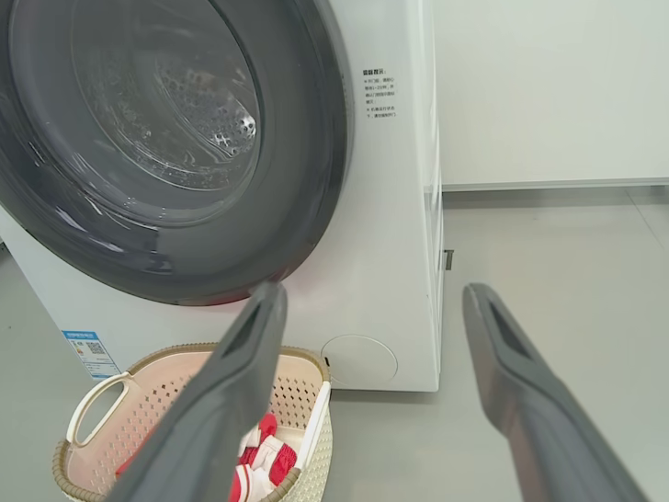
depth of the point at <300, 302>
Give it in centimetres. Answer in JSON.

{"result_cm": 57.0}

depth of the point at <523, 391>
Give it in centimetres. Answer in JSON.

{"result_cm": 7.6}

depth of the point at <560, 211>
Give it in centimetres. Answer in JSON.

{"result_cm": 105.4}

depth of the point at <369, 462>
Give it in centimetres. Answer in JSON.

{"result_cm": 57.5}

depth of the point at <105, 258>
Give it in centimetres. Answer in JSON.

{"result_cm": 55.7}

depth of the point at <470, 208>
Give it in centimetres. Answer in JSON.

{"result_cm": 114.2}

